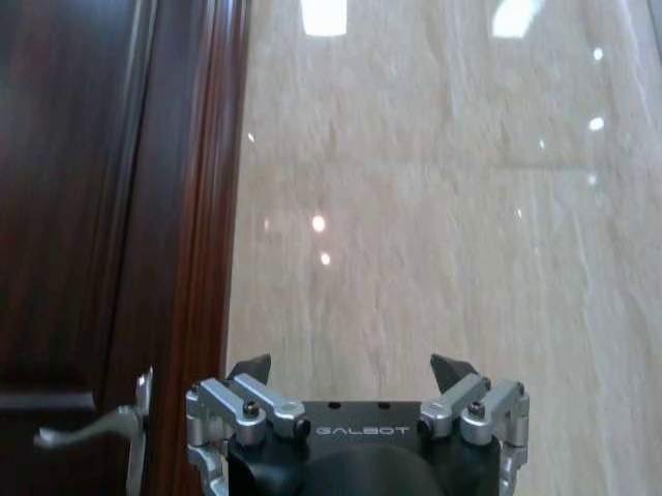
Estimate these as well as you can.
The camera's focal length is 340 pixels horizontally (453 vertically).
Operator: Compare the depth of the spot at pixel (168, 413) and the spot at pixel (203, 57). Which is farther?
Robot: spot at pixel (203, 57)
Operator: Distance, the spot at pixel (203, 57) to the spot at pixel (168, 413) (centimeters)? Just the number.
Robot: 31.8
